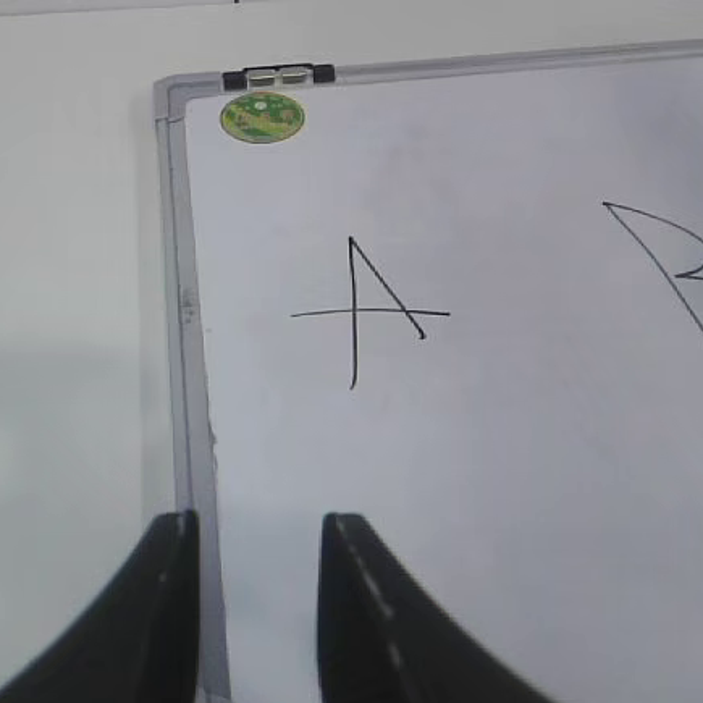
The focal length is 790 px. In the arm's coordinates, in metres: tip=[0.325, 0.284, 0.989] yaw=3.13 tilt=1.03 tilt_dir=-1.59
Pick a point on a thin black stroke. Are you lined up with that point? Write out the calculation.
Thin black stroke: pixel (611, 206)
Going straight down, the gripper lands: below the image
Gap right in the image ≈ 0.211 m
Gap up in the image ≈ 0.318 m
Image right, in the arm's axes = (cos(yaw), sin(yaw)) = (cos(3.13), sin(3.13)) = (-1.000, 0.012)
Image up, in the arm's axes = (-sin(yaw), cos(yaw)) = (-0.012, -1.000)
Move = gap right * image right + gap up * image up = 0.211 * (-1.000, 0.012) + 0.318 * (-0.012, -1.000) = (-0.215, -0.315) m
Goal = tip + move = (0.325, 0.284) + (-0.215, -0.315) = (0.110, -0.031) m
Length of the move = sqrt((-0.215)^2 + (-0.315)^2) = 0.381 m
Lined up (within 0.02 m)? 0.381 >= 0.02, so no
